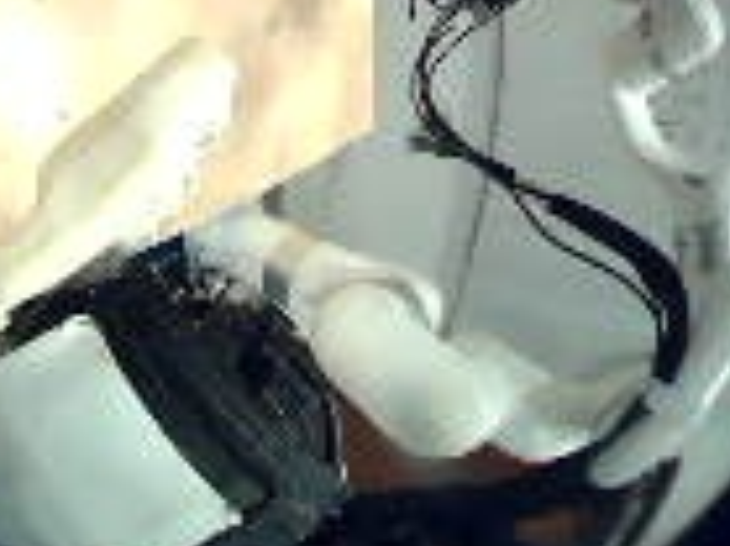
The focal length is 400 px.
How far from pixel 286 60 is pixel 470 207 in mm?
912

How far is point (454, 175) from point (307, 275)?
873mm

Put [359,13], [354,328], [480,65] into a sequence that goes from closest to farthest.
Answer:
[354,328] → [359,13] → [480,65]

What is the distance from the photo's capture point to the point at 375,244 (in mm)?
1552

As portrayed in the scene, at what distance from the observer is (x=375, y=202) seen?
1.45m

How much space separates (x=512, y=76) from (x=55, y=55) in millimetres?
1041

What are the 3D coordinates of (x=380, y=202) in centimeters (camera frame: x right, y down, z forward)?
(5.2, -23.2, 144.0)

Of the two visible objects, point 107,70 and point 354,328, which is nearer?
point 107,70

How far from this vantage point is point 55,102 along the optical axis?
25.5cm

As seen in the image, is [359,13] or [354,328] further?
[359,13]

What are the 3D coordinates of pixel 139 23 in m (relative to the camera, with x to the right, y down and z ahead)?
(-0.204, -0.214, 0.281)

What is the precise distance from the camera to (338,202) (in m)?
1.53

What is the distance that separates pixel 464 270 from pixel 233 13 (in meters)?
1.19

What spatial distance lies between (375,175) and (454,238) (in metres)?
0.33

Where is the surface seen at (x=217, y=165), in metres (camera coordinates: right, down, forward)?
(-0.174, -0.122, 0.469)

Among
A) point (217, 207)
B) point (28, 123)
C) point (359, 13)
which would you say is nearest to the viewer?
point (28, 123)

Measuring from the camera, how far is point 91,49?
256mm

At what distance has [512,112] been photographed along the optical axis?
105.1cm

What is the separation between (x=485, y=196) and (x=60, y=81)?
3.731 feet

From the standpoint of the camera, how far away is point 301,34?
50.1cm

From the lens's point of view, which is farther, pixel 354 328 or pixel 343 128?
pixel 343 128

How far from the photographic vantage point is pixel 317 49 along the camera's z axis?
548 millimetres

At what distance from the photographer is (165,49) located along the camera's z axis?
1.054ft
